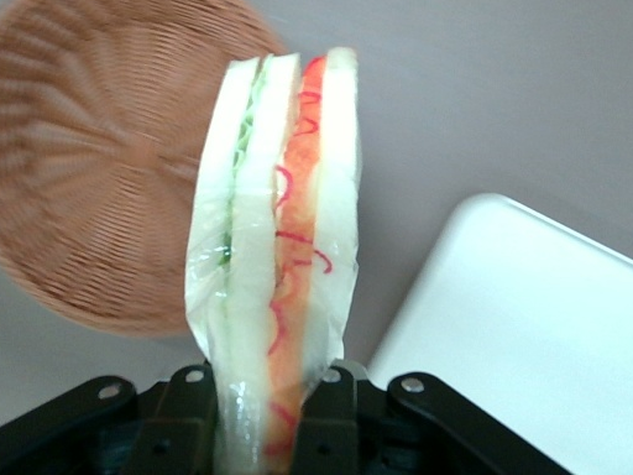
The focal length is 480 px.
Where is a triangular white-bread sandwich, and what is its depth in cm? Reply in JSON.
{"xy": [273, 228], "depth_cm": 13.1}
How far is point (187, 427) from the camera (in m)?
0.093
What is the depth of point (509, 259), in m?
0.405
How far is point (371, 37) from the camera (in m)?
0.397
